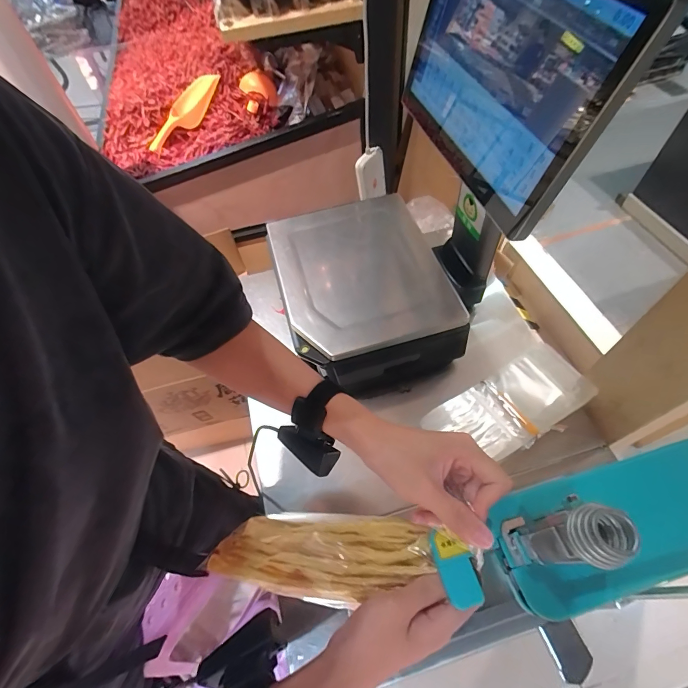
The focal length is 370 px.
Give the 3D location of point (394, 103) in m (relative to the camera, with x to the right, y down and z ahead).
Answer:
(0.140, -0.658, 1.022)

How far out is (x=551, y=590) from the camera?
0.965ft

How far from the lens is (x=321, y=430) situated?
1.242ft

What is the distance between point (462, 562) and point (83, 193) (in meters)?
0.396

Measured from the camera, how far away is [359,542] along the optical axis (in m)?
0.400

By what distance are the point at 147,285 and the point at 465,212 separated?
576mm

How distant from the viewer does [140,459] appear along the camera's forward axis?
0.361m

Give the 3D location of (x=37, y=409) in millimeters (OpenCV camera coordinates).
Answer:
(-190, 41, 233)

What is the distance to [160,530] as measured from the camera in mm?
502

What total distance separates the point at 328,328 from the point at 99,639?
1.621ft

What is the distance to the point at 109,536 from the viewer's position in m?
0.351

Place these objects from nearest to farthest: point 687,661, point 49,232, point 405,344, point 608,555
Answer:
point 608,555
point 49,232
point 405,344
point 687,661

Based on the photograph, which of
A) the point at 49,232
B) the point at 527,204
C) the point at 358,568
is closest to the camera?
the point at 49,232

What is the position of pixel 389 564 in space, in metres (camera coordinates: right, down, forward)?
(0.045, 0.216, 0.359)

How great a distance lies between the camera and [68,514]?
0.951 feet

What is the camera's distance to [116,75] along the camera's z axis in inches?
49.54

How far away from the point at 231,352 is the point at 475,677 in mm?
1290

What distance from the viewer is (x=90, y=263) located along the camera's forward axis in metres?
0.253

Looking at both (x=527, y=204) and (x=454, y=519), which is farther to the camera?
(x=527, y=204)

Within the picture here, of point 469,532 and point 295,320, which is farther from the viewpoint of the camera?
point 295,320

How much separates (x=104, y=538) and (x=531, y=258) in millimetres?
1803

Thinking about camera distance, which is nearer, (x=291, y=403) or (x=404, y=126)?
(x=291, y=403)

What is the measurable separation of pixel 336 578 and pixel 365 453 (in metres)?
0.147
